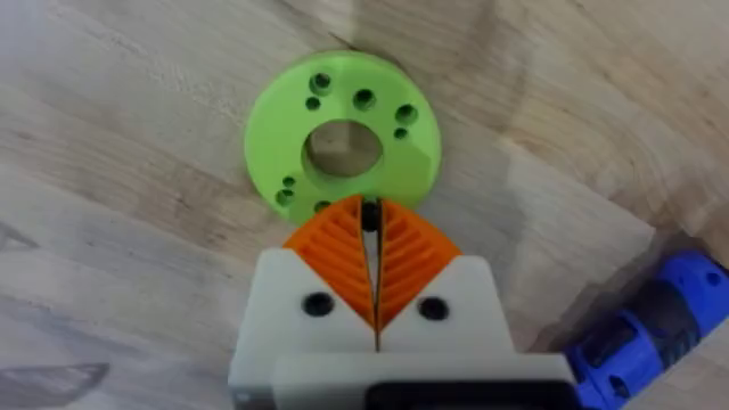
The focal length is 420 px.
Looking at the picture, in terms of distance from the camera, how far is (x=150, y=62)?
0.184 metres

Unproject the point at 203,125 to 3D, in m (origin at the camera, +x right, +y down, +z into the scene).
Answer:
(-0.079, -0.035, 0.199)

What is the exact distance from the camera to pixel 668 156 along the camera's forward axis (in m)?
0.215

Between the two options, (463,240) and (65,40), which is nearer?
(65,40)

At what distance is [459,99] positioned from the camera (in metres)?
0.196

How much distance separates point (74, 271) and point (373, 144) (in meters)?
0.189

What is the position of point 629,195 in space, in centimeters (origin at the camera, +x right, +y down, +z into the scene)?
(14.1, -0.2, 22.6)

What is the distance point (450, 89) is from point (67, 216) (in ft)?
0.687

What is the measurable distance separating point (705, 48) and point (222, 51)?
216 millimetres

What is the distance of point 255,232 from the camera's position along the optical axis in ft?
0.756

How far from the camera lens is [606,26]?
0.182m

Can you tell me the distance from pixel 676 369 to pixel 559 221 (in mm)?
175

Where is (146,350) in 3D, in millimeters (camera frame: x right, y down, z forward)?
(-148, 100, 275)

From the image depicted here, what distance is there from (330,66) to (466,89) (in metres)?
0.066

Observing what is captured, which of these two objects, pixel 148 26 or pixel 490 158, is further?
pixel 490 158

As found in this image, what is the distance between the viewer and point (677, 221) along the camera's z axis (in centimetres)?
23.6

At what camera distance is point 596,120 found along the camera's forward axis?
20.4 cm

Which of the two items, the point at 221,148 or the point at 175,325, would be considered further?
the point at 175,325

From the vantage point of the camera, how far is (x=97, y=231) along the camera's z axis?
22.7 cm

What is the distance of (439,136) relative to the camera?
0.185 metres

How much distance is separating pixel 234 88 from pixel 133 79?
0.145 feet

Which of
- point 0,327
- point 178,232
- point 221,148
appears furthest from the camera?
point 0,327

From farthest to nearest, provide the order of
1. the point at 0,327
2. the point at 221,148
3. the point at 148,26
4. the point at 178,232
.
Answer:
the point at 0,327, the point at 178,232, the point at 221,148, the point at 148,26
